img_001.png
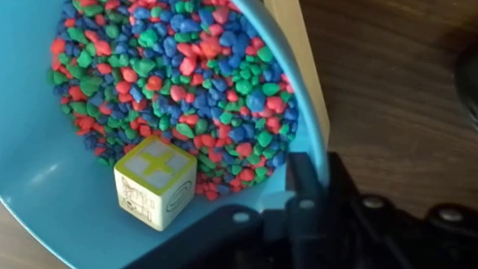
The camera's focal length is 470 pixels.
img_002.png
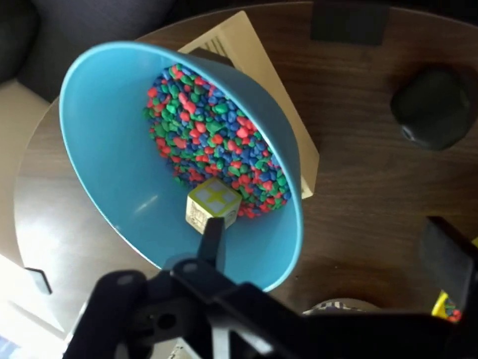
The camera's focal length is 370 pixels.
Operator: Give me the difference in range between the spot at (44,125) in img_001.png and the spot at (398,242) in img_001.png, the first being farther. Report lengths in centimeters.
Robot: 13.1 centimetres
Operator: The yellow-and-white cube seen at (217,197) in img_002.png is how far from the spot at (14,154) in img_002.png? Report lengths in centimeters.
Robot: 102.2 centimetres
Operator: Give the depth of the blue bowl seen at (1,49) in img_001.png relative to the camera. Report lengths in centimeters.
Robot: 20.7 centimetres
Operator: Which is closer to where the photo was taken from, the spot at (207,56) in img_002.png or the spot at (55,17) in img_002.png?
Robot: The spot at (207,56) in img_002.png
